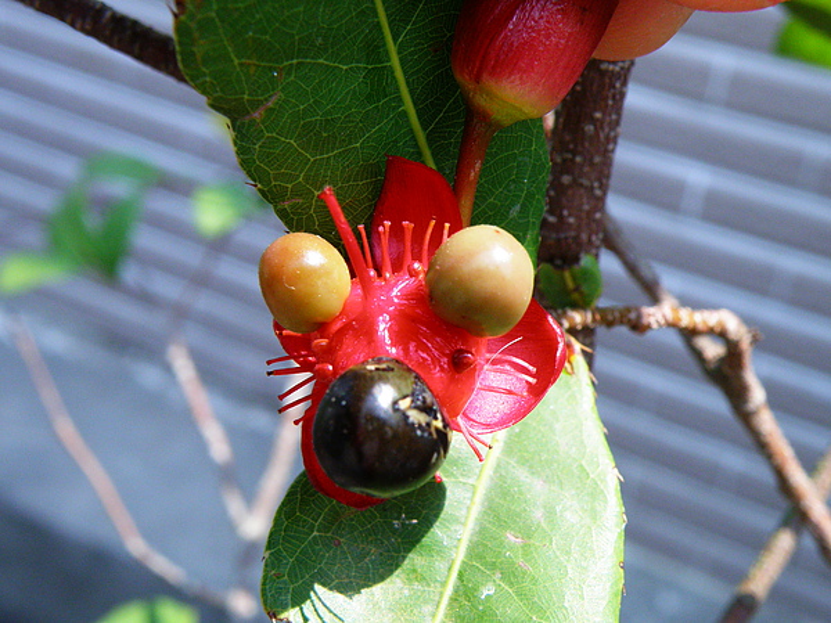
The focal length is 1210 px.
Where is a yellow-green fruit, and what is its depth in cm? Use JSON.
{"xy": [481, 280], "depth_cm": 7.2}
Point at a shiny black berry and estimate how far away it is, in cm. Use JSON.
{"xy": [380, 429], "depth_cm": 6.9}
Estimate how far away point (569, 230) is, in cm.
10.2
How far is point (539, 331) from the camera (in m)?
0.08
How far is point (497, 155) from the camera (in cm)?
8.8
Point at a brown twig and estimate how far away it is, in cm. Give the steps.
Location: (582, 168)
Edge pixels: (576, 337), (601, 62)
Apparent size = sqrt((601 - 576)^2 + (337 - 62)^2) = 276 px
True size: about 2.3 cm
Depth = focal length * true size / apparent size = 1210 * 2.3 / 276 = 10.1 cm
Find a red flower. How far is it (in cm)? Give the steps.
Location: (414, 326)
Edge pixels: (331, 190), (478, 453)
Apparent size = sqrt((478 - 331)^2 + (453 - 190)^2) = 301 px
True size: about 2.0 cm
Depth = focal length * true size / apparent size = 1210 * 2.0 / 301 = 8.0 cm
